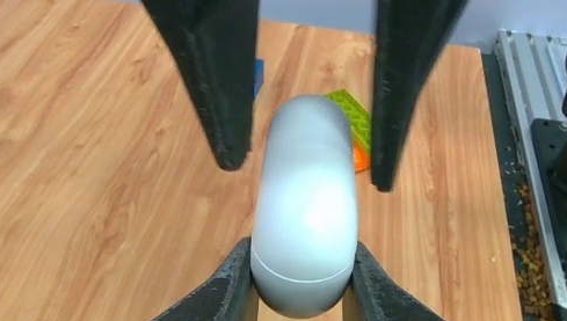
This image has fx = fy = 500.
the spot at pixel (8, 116) vs the spot at pixel (6, 309) nearer camera ... The spot at pixel (6, 309).
more distant of the spot at pixel (362, 285) / the spot at pixel (424, 243) ... The spot at pixel (424, 243).
distance the spot at pixel (206, 154) to the spot at pixel (424, 243) ... 24.0 centimeters.
the spot at pixel (486, 177) z-depth ... 52.1 centimeters.
Euclidean the spot at pixel (486, 177)–the spot at pixel (8, 116) ... 52.4 centimeters.
the spot at pixel (206, 154) depth ... 53.4 centimeters.
